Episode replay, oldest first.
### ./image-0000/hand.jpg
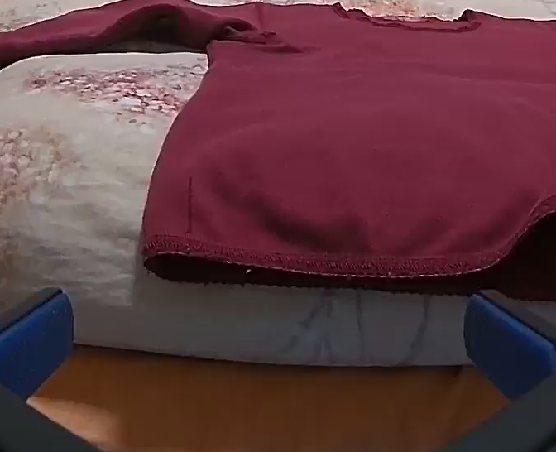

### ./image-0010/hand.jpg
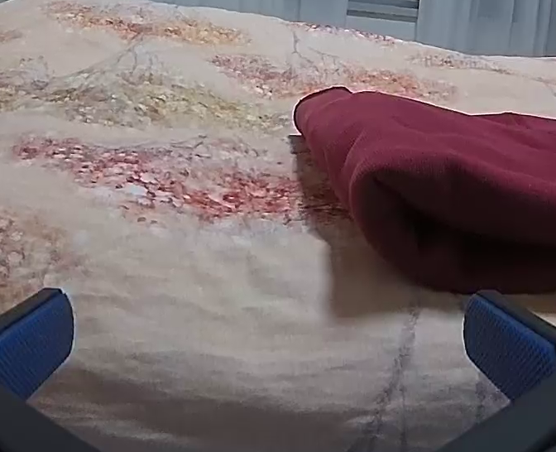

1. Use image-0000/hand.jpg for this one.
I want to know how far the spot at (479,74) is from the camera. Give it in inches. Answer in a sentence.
The camera sees the spot at (479,74) at a depth of 19.1in.
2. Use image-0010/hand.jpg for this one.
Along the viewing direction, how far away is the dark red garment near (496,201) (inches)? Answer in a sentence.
Seen from the camera, the dark red garment near (496,201) lies at a depth of 10.5in.
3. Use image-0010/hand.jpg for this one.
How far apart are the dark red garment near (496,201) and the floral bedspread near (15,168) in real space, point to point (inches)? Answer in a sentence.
From the dark red garment near (496,201) to the floral bedspread near (15,168) it is 10.1in.
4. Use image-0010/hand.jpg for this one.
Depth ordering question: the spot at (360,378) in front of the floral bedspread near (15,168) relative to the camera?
yes
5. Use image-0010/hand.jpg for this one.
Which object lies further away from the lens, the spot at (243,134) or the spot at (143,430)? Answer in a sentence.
Of the spot at (243,134) and the spot at (143,430), the one with the larger depth is the spot at (243,134).
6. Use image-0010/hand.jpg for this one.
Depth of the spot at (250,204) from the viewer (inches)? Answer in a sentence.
Looking through the camera, the spot at (250,204) is about 14.1in away.
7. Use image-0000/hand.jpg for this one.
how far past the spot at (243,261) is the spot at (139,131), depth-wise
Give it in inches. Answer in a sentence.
Seen from the camera, the spot at (139,131) lies further off than the spot at (243,261) by about 2.4in.
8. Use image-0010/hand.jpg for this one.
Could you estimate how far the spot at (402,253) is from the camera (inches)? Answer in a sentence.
The spot at (402,253) appears at a camera distance of 10.8in.
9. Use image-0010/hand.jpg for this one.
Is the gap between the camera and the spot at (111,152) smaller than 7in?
no
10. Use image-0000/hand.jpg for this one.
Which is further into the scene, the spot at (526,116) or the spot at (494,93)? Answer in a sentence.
For the spot at (526,116) versus the spot at (494,93), the deeper object is the spot at (494,93).
